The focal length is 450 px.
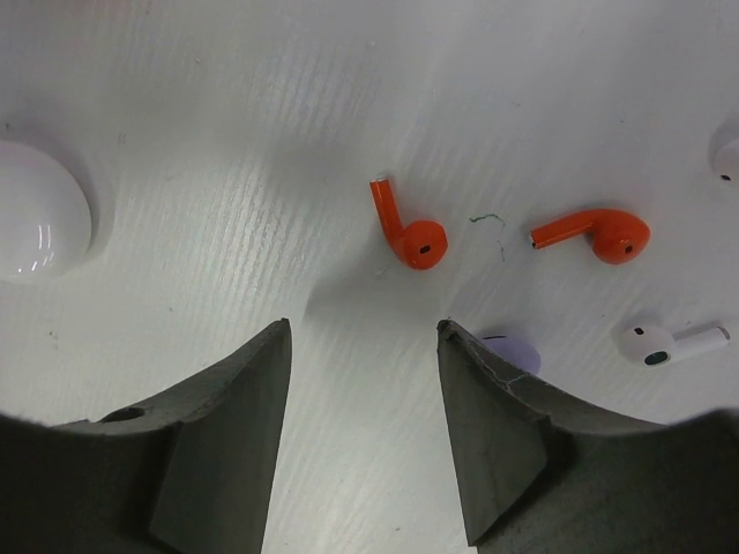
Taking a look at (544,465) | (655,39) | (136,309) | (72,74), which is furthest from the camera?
(136,309)

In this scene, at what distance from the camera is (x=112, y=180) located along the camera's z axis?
156mm

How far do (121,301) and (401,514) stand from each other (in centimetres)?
14.2

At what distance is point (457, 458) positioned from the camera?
11.7 cm

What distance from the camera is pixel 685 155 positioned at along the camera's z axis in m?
0.13

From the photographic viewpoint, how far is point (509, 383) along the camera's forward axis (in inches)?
3.59

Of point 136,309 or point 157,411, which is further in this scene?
point 136,309

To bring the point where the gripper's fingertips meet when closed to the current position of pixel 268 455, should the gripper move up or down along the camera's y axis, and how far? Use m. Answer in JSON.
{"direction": "down", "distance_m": 0.027}

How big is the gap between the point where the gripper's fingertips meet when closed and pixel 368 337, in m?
0.01

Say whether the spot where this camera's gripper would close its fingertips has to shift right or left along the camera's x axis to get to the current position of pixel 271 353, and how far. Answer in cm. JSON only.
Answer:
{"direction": "left", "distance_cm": 2.3}

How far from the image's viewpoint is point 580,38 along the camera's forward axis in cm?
12.1

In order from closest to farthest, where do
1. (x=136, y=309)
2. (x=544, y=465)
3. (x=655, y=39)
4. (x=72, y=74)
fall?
1. (x=544, y=465)
2. (x=655, y=39)
3. (x=72, y=74)
4. (x=136, y=309)

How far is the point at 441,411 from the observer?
167 millimetres

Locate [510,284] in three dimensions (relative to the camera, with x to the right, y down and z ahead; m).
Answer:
(0.046, 0.002, 0.147)

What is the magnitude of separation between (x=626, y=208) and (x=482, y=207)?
42mm

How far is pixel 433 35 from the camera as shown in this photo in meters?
0.13

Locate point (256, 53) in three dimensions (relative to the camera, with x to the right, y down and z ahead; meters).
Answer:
(-0.034, -0.068, 0.135)

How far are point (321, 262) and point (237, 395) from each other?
0.07 m

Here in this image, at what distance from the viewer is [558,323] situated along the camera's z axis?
0.15m

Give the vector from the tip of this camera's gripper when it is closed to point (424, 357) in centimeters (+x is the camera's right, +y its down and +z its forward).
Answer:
(2.1, 1.1, 1.1)

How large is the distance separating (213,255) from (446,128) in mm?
90

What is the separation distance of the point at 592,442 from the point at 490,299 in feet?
0.34

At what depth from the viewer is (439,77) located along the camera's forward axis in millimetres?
130

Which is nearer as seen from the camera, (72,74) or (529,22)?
(529,22)

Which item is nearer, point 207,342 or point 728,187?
point 728,187

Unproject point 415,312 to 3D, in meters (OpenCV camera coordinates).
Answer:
(0.016, 0.012, 0.155)

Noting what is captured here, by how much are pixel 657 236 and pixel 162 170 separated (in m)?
0.16
